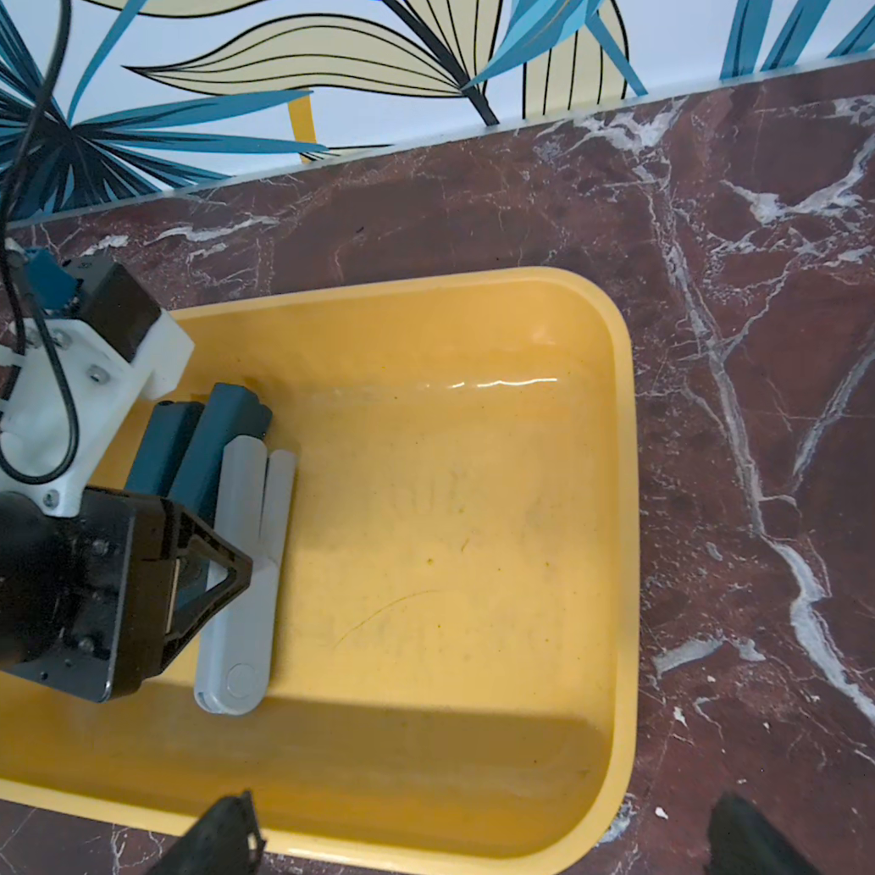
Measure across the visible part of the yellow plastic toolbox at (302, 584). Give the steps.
Real size ≈ 24.8 cm
Endpoints: (269, 848), (339, 289)
Size in pixels = sqrt((339 - 269)^2 + (848 - 289)^2) = 563 px
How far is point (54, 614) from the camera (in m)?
0.20
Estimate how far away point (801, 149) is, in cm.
34.6
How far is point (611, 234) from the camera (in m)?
0.36
